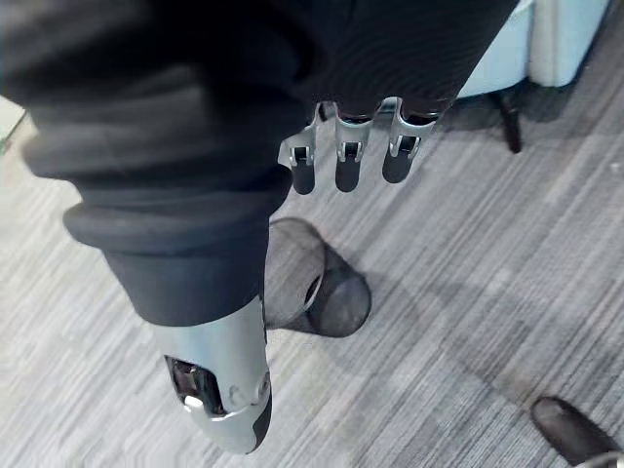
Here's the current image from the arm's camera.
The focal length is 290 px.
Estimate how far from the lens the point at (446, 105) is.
The distance from the camera to the point at (446, 105) is 3.6 inches.
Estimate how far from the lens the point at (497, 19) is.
The distance from the camera to the point at (497, 19) is 2.4 inches.
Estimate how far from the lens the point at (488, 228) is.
The distance from the camera to the point at (488, 228) is 25.0 inches.
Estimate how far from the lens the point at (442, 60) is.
The distance from the camera to the point at (442, 60) is 2.7 inches.
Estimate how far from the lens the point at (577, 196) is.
The distance from the camera to the point at (577, 196) is 22.7 inches.
